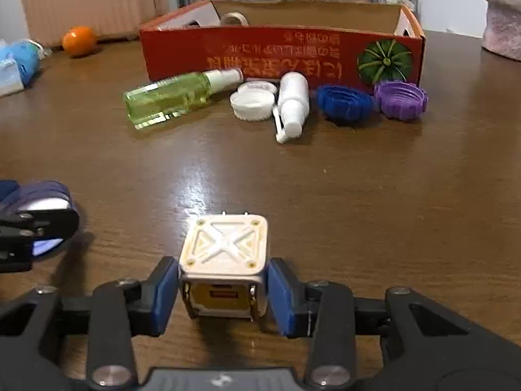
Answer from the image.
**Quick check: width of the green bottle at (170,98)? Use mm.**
Approx. 37 millimetres.

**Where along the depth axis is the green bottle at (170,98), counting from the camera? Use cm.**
Approx. 36.1 centimetres.

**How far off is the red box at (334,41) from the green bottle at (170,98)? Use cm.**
Approx. 17.6 centimetres.

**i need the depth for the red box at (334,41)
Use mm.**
Approx. 351 millimetres.

